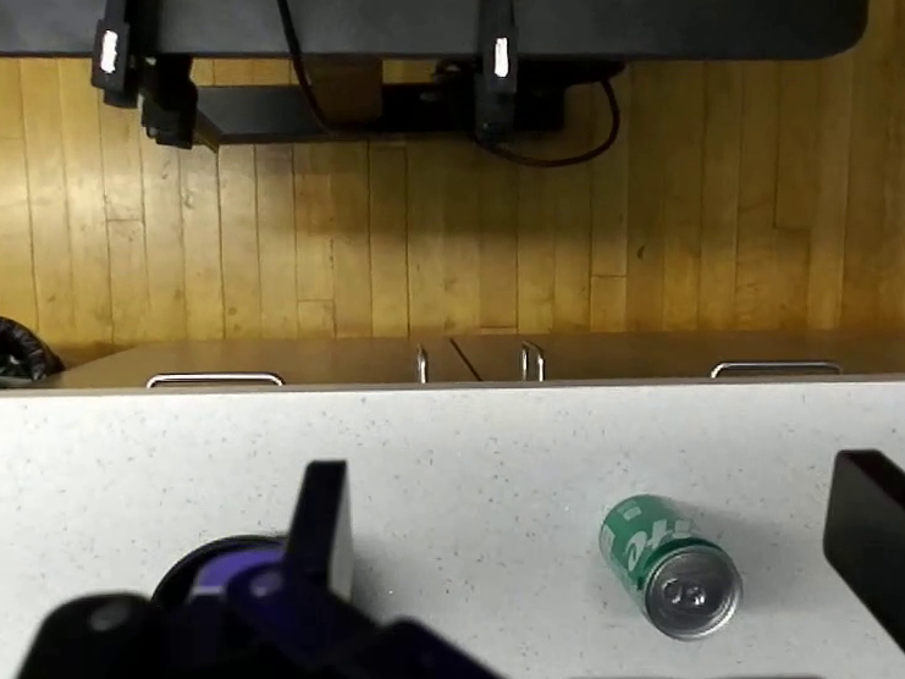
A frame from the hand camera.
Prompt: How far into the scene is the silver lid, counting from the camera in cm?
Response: 49.2 centimeters.

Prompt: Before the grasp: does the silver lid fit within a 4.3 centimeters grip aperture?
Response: No.

